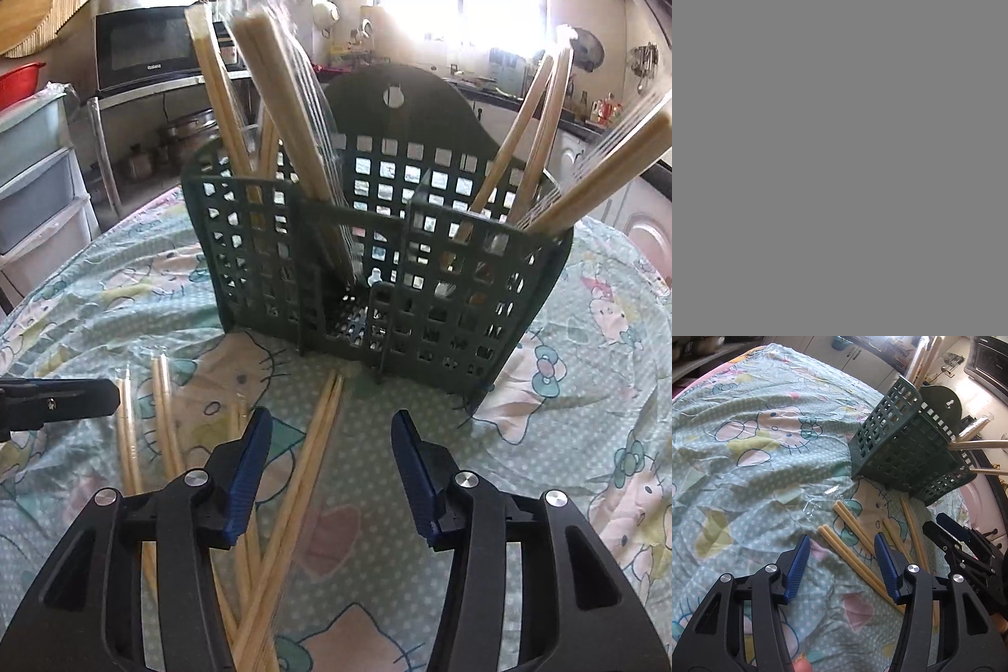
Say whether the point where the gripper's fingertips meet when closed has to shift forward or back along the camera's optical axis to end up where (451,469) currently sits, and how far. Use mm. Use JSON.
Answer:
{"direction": "back", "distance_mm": 45}

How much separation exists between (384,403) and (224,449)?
0.102 m

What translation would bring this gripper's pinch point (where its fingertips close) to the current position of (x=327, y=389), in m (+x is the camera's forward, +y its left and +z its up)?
(0.046, 0.004, 0.008)

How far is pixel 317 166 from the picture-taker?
10.5cm

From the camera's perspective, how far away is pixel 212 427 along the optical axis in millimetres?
158

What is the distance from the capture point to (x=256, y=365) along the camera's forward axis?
0.187 metres

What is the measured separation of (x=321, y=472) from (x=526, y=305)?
120mm

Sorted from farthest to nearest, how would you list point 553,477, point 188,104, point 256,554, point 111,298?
point 188,104, point 111,298, point 553,477, point 256,554

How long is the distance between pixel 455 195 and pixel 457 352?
0.088 m

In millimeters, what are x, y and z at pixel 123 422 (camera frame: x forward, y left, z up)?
(152, 125, -51)

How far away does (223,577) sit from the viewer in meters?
0.104

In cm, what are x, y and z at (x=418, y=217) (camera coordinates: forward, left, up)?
(11.1, -3.1, 4.5)

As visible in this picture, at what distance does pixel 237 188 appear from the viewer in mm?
131

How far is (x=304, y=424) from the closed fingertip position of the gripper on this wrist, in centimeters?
3.7

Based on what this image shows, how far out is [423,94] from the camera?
0.127 m

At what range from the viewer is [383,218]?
4.59 inches

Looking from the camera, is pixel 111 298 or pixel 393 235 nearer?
pixel 393 235

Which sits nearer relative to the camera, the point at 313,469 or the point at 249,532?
the point at 249,532

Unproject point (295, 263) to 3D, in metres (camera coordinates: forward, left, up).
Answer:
(0.149, 0.019, 0.035)

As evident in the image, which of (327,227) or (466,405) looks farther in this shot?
(466,405)

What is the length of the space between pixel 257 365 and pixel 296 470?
0.231 ft

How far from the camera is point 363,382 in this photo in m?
0.180

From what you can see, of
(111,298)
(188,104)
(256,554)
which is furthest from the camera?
(188,104)

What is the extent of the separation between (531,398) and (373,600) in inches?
5.76

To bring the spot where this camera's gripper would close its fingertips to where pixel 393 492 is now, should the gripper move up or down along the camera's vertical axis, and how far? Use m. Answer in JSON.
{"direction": "down", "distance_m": 0.036}

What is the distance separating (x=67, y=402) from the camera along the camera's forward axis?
0.100m

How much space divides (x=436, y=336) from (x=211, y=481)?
121mm
